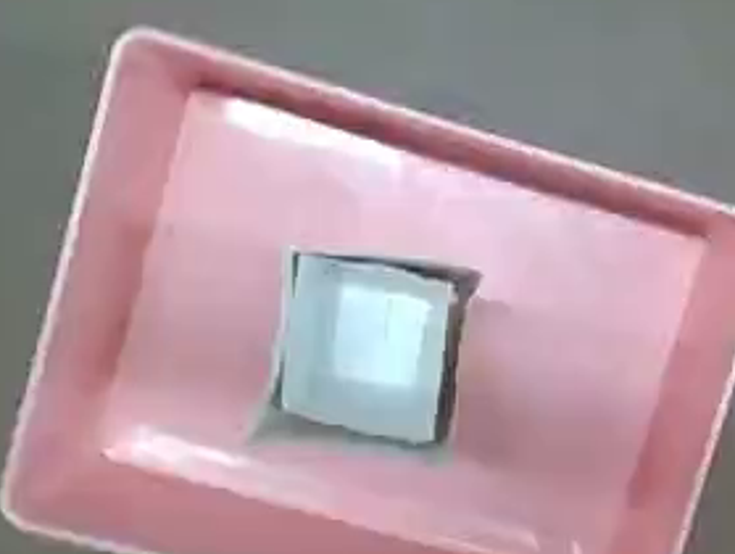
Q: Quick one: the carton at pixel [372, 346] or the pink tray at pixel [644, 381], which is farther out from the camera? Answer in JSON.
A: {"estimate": "pink tray"}
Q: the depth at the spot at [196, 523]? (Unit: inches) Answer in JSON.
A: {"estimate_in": 21.3}
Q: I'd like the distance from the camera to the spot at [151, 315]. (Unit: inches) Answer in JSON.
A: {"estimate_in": 23.4}
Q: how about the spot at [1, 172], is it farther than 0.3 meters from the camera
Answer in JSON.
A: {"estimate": true}
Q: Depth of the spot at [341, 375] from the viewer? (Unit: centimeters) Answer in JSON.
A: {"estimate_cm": 44.1}
